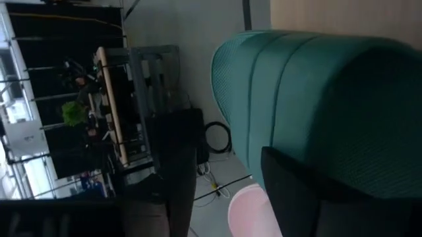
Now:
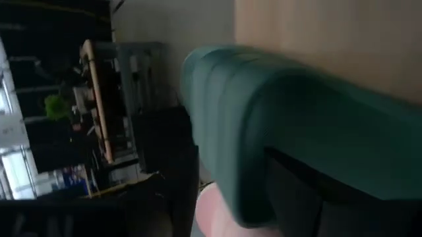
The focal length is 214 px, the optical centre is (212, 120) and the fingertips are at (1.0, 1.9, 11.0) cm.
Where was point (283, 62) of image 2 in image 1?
[352, 36]
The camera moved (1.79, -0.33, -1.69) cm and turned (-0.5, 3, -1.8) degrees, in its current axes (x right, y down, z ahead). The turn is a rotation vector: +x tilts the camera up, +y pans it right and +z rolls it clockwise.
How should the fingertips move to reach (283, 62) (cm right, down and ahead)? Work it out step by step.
Match in image 1: (352, 36)
Lens distortion: small
With the camera's turn undone = (352, 36) rotated by (0.5, -3, 1.8) degrees = (339, 41)
Parallax in x = 339 - 283 = 56 px
Pixels from centre = 339 - 212 = 127 px
Depth = (focal length * move right - pixels from centre * move ahead) / parallax = (214 * 1.79 - 127 * (-1.69)) / 56 = (383.06 - (-214.63)) / 56 = 597.69 / 56 = 10.7 cm
Right of the camera = (x - centre x) * depth / focal length = (283 - 212) * 10.7 / 214 = 3.5 cm
Down from the camera = (y - centre y) * depth / focal length = (62 - 120) * 10.7 / 214 = -2.9 cm
From the fingertips = (right, down, depth) - fingertips = (3.5, -2.9, 10.7) - (1.0, 1.9, 11.0) = (2.5, -4.8, -0.3) cm
Is that point where the fingertips would close? no
